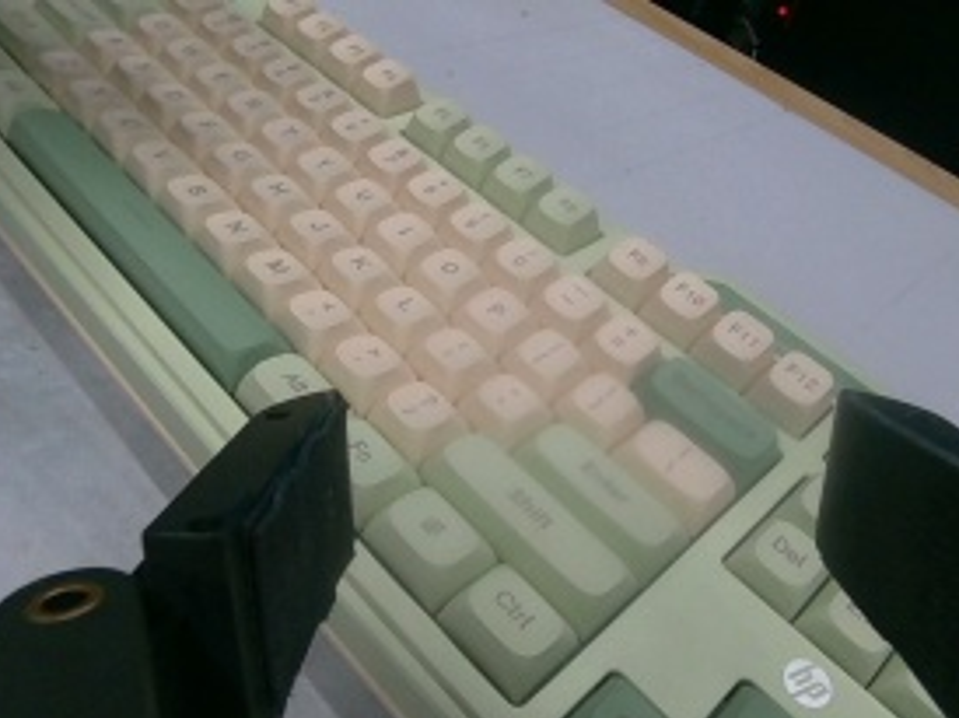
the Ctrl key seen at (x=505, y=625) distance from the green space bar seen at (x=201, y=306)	4 inches
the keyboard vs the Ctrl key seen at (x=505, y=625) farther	the keyboard
